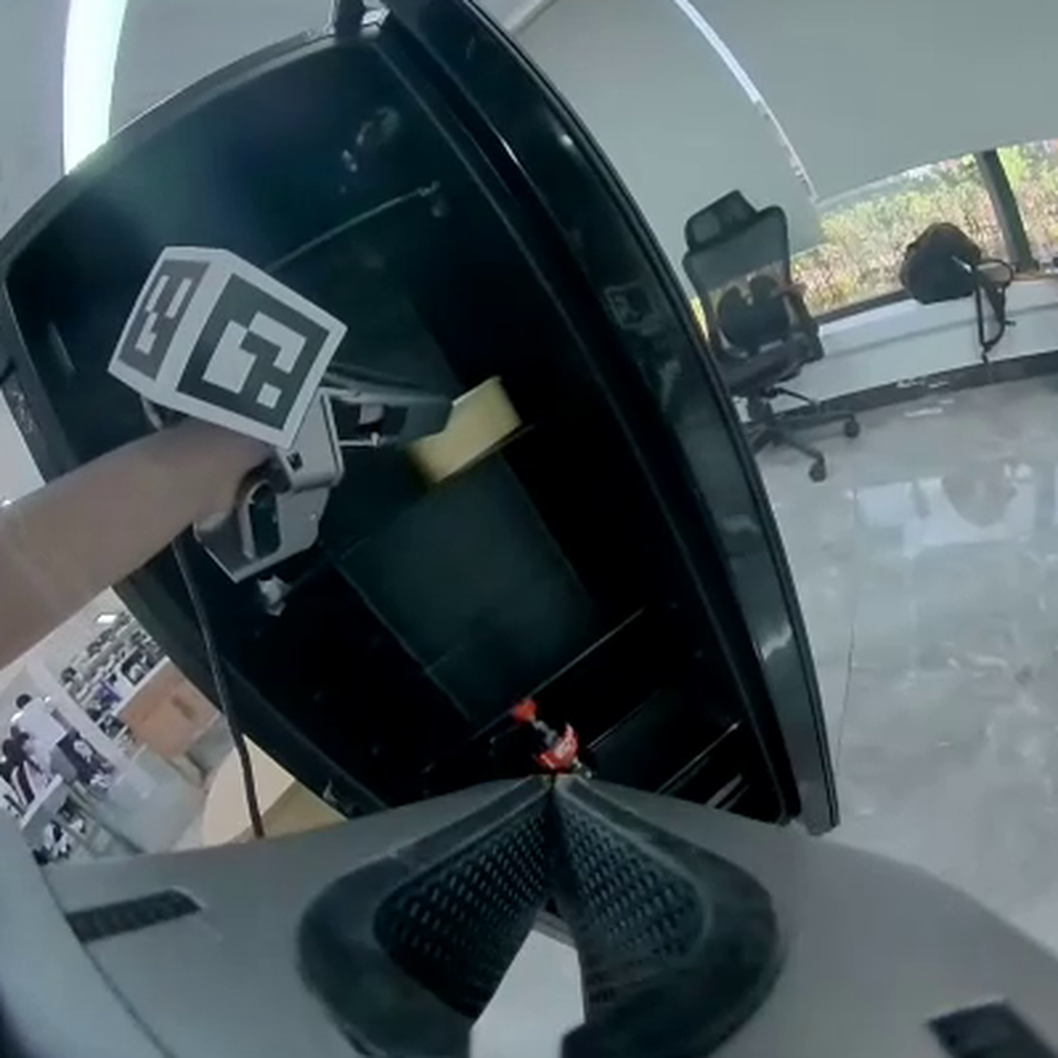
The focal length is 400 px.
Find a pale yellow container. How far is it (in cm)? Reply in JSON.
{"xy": [470, 422], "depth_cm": 31.0}
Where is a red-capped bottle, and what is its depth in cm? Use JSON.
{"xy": [552, 743], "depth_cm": 46.3}
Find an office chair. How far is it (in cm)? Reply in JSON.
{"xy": [754, 319], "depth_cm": 135.5}
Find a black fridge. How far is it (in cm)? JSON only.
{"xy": [584, 319], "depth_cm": 22.6}
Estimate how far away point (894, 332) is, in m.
1.161
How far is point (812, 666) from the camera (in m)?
0.328
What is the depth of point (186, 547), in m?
0.225
